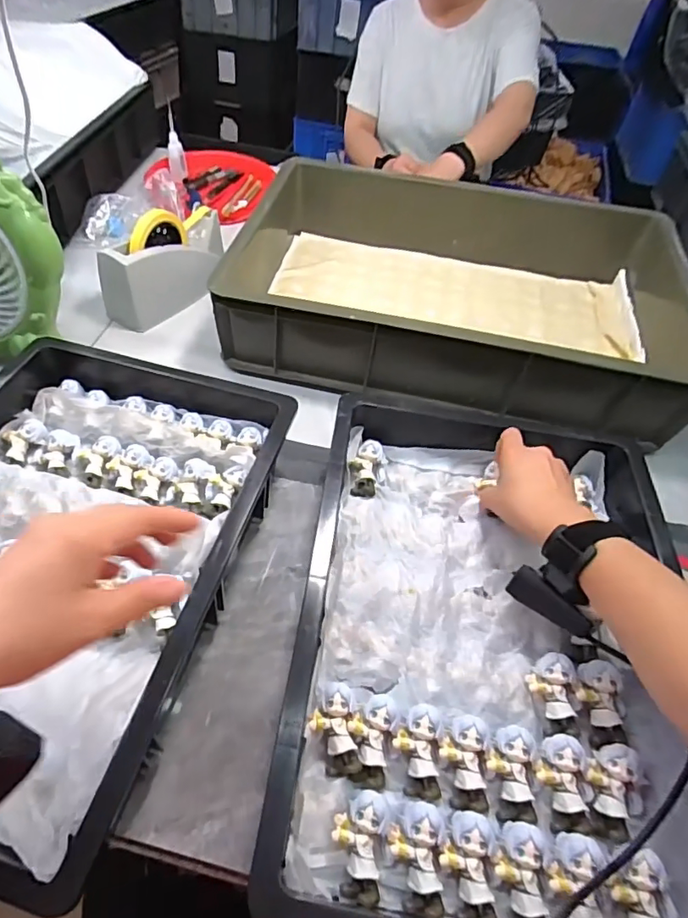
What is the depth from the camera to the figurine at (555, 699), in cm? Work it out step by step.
Opposite edges: (548, 652), (553, 733)
True size parallel to the image plane ≈ 6.8 cm
Size in pixels = √((553 - 548)² + (733 - 652)²) = 81 px
Focal length ≈ 510 px
Depth = focal length · true size / size in pixels = 510 · 6.8 / 81 = 42.8 cm
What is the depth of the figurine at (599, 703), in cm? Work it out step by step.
Opposite edges: (595, 659), (605, 745)
True size parallel to the image plane ≈ 7.3 cm
Size in pixels = √((605 - 595)² + (745 - 659)²) = 87 px
Depth = focal length · true size / size in pixels = 510 · 7.3 / 87 = 42.8 cm
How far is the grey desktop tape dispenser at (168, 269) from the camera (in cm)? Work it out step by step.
Opposite edges: (96, 255), (222, 255)
True size parallel to the image plane ≈ 19.4 cm
Size in pixels = 222 - 96 = 126 px
Depth = focal length · true size / size in pixels = 510 · 19.4 / 126 = 78.5 cm
